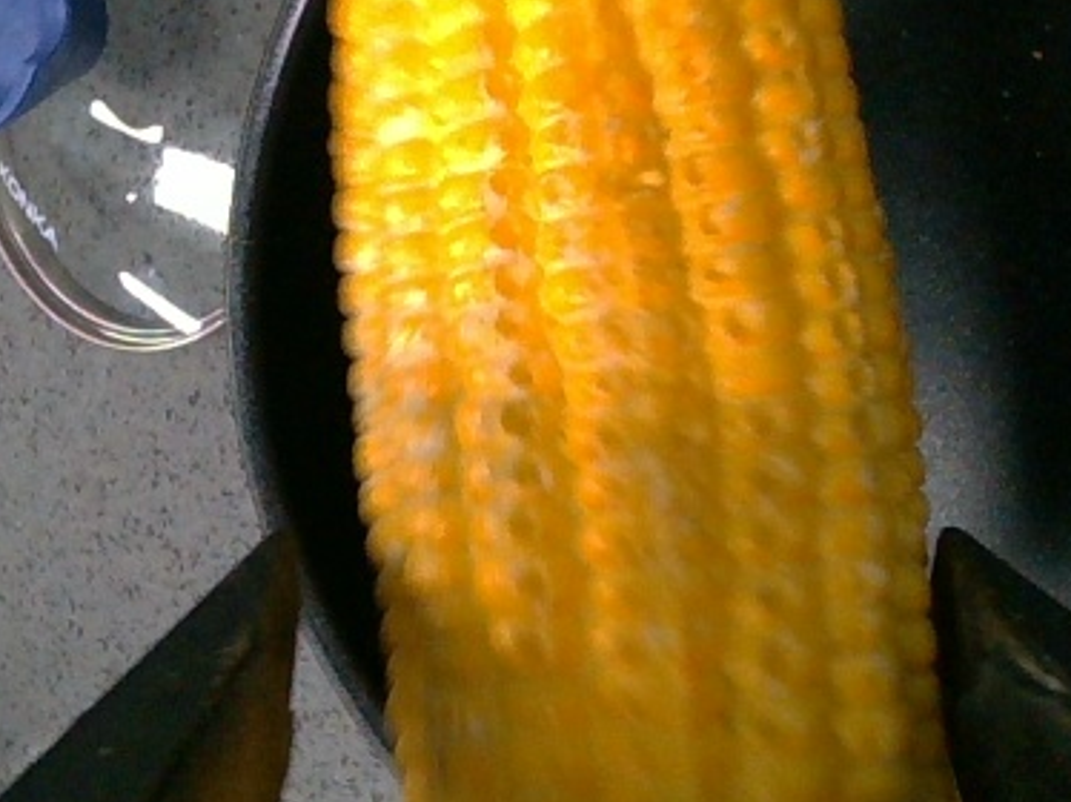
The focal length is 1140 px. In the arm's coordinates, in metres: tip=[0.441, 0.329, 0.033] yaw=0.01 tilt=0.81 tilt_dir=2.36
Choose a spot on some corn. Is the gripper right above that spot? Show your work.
Corn: at (640, 465)
Where the gripper would land: (586, 555)
Offset right in the image ≈ 0.011 m
Offset up in the image ≈ 0.010 m
Image right, in the arm's axes = (cos(yaw), sin(yaw)) = (cos(0.01), sin(0.01)) = (1.000, 0.010)
Image up, in the arm's axes = (-sin(yaw), cos(yaw)) = (-0.010, 1.000)
Move = offset right · image right + offset up · image up = 0.011 · (1.000, 0.010) + 0.010 · (-0.010, 1.000) = (0.011, 0.010) m
Goal = tip + move = (0.441, 0.329) + (0.011, 0.010) = (0.452, 0.339) m
Distance to move = √(0.011² + 0.010²) = 0.015 m
Lined up (within 0.02 m)? 0.015 < 0.02, so yes
